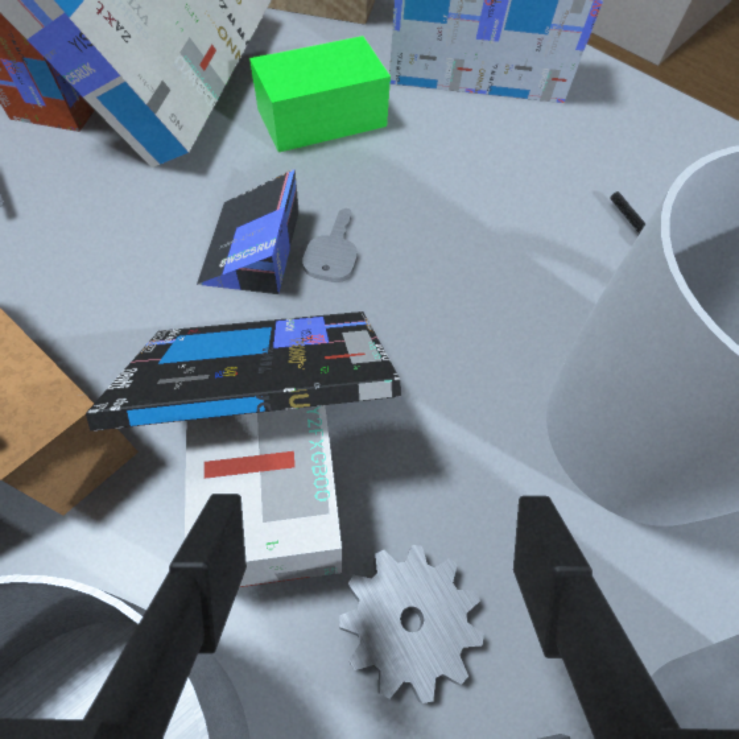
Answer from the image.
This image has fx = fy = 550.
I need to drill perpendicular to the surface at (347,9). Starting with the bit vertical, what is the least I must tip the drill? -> ~90°.
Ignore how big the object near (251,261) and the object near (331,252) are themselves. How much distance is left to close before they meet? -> ~9 mm.
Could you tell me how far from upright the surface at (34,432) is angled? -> ~90°.
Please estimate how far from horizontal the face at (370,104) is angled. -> ~90°.
